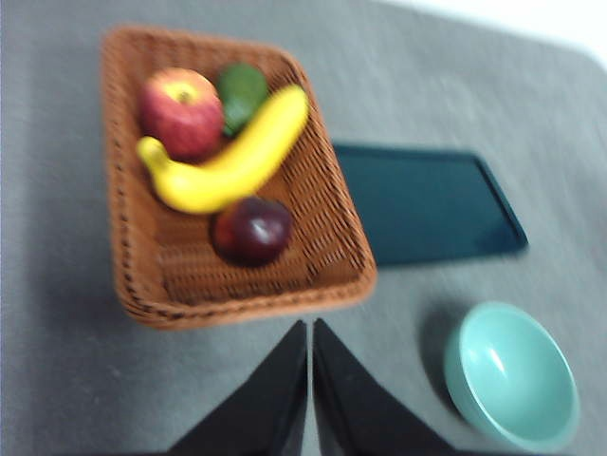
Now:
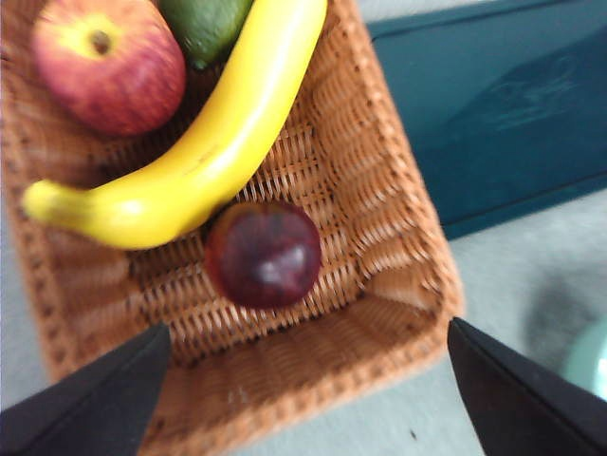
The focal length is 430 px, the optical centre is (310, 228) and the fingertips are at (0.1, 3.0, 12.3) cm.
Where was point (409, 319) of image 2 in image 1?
[341, 281]
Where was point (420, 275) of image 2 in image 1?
[350, 257]
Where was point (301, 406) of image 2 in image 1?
[270, 305]
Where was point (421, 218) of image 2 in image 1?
[352, 222]
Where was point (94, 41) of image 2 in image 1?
[180, 95]
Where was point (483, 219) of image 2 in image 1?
[390, 266]
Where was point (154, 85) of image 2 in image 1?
[206, 125]
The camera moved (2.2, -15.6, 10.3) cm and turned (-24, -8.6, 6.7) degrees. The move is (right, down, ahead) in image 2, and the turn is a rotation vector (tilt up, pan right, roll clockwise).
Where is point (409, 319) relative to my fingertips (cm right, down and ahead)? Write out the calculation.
In image 1: (341, 281)
Lens distortion: small
With the camera's turn undone = (341, 281) rotated by (24, 8.6, -6.7) degrees = (406, 87)
Disparity in y = 87 − 319 = -232 px
Pixels from centre = 87 − 228 = -141 px
Depth = (focal length × move down − pixels from centre × move ahead) / disparity = (430 × (-15.6) − (-141) × 10.3) / (-232) = (-6708 − (-1452.3)) / (-232) = -5255.7 / (-232) = 22.7 cm
Right of the camera = (x − centre x) × depth / focal length = (409 − 310) × 22.7 / 430 = 5.2 cm
Down from the camera = (y − centre y) × depth / focal length = (319 − 228) × 22.7 / 430 = 4.8 cm
From the fingertips = (right, down, depth) − fingertips = (5.2, 4.8, 22.7) − (0.1, 3.0, 12.3) = (5.1, 1.8, 10.4) cm
Is that point where the fingertips would close? no
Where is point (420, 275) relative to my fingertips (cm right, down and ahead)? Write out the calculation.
In image 1: (350, 257)
Lens distortion: small
With the camera's turn undone = (350, 257) rotated by (24, 8.6, -6.7) degrees = (414, 59)
Disparity in y = 59 − 275 = -216 px
Pixels from centre = 59 − 228 = -169 px
Depth = (focal length × move down − pixels from centre × move ahead) / disparity = (430 × (-15.6) − (-169) × 10.3) / (-216) = (-6708 − (-1740.7)) / (-216) = -4967.3 / (-216) = 23.0 cm
Right of the camera = (x − centre x) × depth / focal length = (420 − 310) × 23.0 / 430 = 5.9 cm
Down from the camera = (y − centre y) × depth / focal length = (275 − 228) × 23.0 / 430 = 2.5 cm
From the fingertips = (right, down, depth) − fingertips = (5.9, 2.5, 23.0) − (0.1, 3.0, 12.3) = (5.8, -0.5, 10.7) cm
Is that point where the fingertips would close? no
